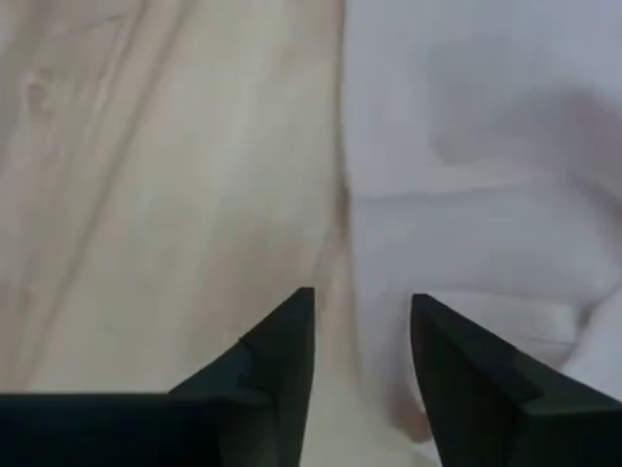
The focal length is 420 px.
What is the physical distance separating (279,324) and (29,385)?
94 millimetres

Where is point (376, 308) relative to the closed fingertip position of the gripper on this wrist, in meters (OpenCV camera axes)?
(0.008, 0.006, 0.034)

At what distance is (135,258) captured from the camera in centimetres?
13.3

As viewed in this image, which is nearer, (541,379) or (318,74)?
(541,379)

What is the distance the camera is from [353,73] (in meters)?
0.146

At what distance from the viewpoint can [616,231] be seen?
14.7cm

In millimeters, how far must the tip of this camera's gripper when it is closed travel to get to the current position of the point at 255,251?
46

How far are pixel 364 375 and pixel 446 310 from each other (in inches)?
2.35

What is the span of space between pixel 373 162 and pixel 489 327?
0.070 metres

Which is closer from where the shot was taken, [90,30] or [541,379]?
[541,379]

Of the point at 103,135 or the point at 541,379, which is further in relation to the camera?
the point at 103,135

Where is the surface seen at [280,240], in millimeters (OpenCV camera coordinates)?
(-10, 2, 140)

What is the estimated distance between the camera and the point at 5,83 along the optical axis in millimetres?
130

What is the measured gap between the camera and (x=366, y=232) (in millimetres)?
143

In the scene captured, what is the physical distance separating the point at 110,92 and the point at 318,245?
0.082 meters

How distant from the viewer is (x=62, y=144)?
0.131 metres

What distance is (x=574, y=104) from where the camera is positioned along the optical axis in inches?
5.28

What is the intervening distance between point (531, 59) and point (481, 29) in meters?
0.021

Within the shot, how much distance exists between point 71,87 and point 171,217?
50mm

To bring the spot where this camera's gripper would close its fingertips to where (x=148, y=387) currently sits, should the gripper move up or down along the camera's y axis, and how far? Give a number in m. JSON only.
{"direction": "down", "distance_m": 0.029}

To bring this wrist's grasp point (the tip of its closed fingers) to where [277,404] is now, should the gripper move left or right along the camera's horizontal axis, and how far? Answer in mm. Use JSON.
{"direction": "left", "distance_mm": 19}

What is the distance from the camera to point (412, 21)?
14.7cm

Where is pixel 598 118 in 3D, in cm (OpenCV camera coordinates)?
(9.4, -3.8, 13.4)

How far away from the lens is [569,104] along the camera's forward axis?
5.29 inches

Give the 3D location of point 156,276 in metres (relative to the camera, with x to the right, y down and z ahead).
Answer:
(-0.049, 0.014, 0.134)
